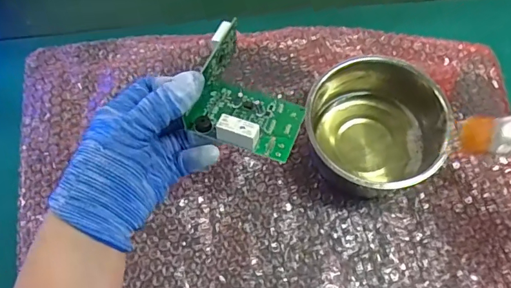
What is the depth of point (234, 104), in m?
0.33
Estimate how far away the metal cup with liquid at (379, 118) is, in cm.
40.8
